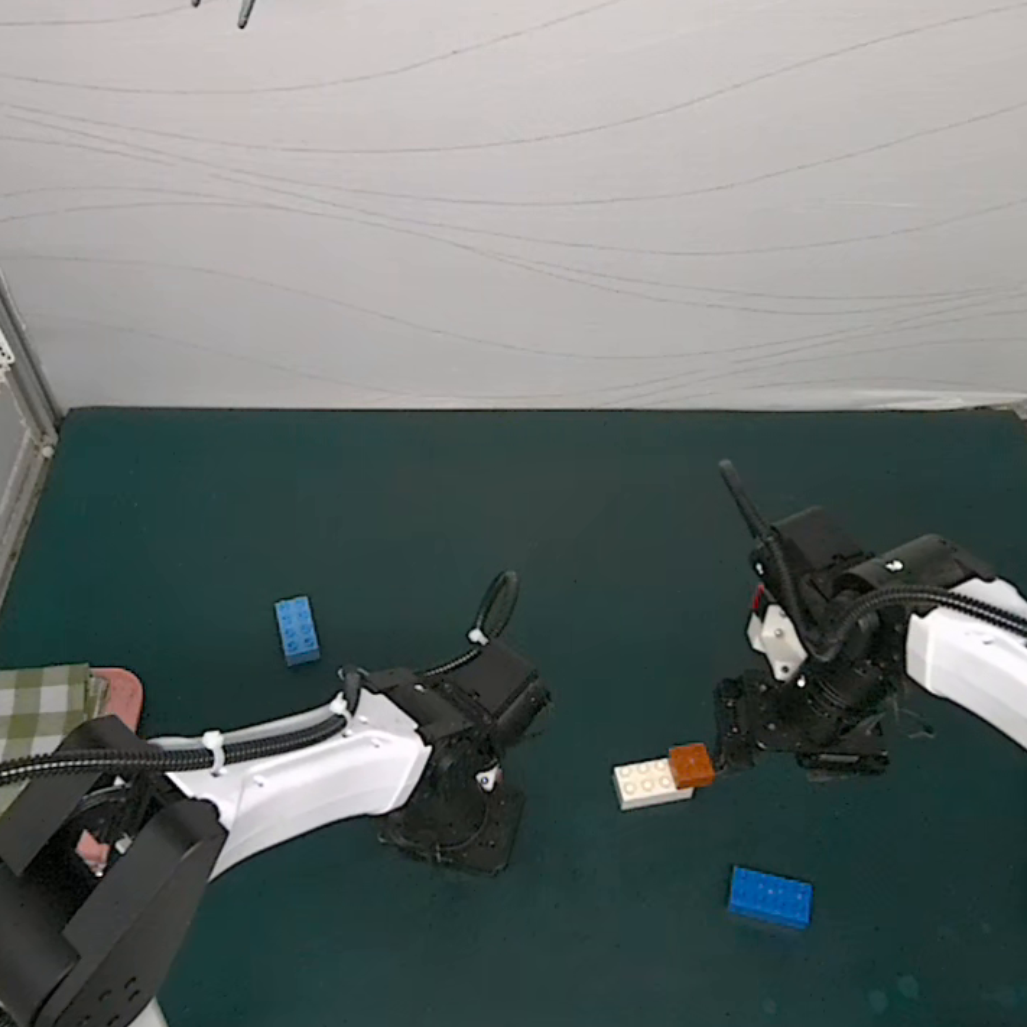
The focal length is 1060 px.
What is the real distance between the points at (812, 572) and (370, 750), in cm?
31.0
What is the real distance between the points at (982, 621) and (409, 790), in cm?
34.2
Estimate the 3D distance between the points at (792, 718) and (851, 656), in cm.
12.5
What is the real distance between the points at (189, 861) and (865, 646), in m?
0.396
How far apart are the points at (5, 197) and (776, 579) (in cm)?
82.9
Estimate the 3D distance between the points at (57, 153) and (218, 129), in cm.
15.6
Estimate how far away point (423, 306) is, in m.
1.159
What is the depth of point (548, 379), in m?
1.216
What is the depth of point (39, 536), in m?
1.133
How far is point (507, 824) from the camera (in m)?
0.803
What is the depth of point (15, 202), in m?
1.048
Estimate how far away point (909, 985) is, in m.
0.836
